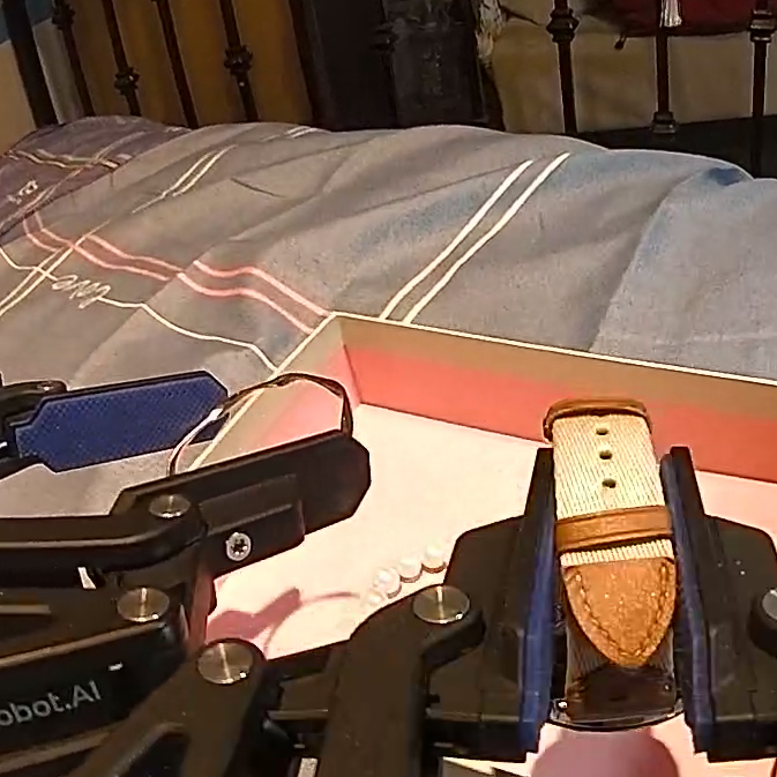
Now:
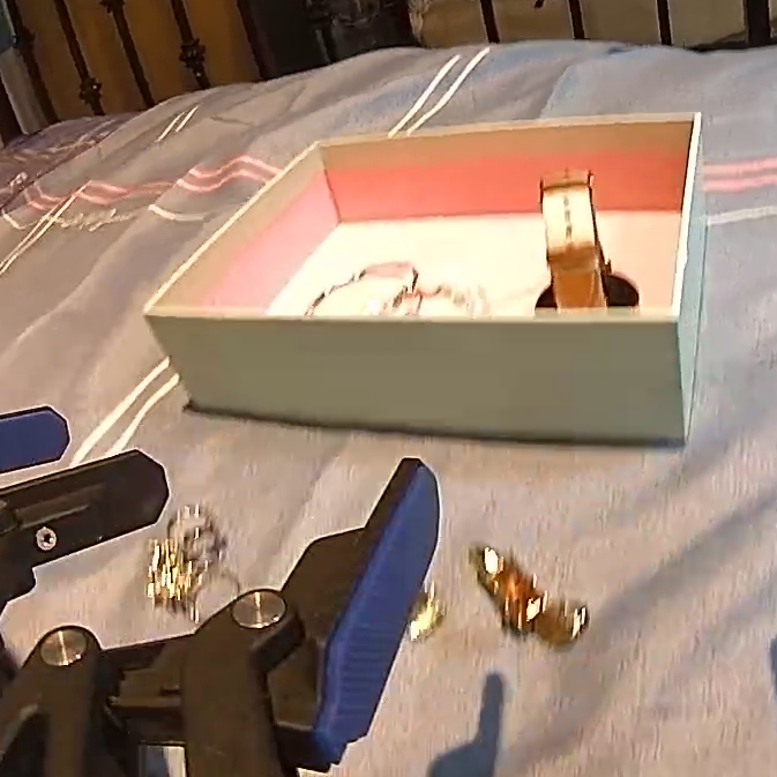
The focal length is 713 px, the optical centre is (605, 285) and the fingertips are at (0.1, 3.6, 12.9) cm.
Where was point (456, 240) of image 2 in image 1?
[499, 470]
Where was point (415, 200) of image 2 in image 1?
[457, 405]
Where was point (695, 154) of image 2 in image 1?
out of view
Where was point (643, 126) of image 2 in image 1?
[774, 392]
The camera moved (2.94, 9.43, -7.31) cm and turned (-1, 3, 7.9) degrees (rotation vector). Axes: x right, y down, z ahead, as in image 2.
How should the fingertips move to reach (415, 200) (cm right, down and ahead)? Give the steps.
Same point in image 1: (457, 405)
Lens distortion: small
With the camera's turn undone = (457, 405) rotated by (1, -3, -7.9) degrees = (436, 416)
Parallax in y = 416 - 200 = 216 px
Pixels from centre = 416 - 285 = 131 px
Depth = (focal length * move down - pixels from centre * move ahead) / parallax = (713 * 9.43 - 131 * (-7.31)) / 216 = (6723.59 - (-957.61)) / 216 = 7681.2 / 216 = 35.6 cm
Right of the camera: about -9.8 cm
Down from the camera: about -4.4 cm
From the fingertips = (right, down, depth) - fingertips = (-9.8, -4.4, 35.6) - (0.1, 3.6, 12.9) = (-9.9, -8.0, 22.7) cm
Between the fingers? no
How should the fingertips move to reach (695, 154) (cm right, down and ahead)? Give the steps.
Same point in image 1: out of view, so can't triangulate
Estimated depth: about 27.3 cm
Right of the camera = (x - centre x) * depth / focal length = (695 - 605) * 27.3 / 713 = 3.4 cm
Down from the camera = (y - centre y) * depth / focal length = (154 - 285) * 27.3 / 713 = -5.0 cm
From the fingertips = (right, down, depth) - fingertips = (3.4, -5.0, 27.3) - (0.1, 3.6, 12.9) = (3.3, -8.6, 14.4) cm
Between the fingers? no
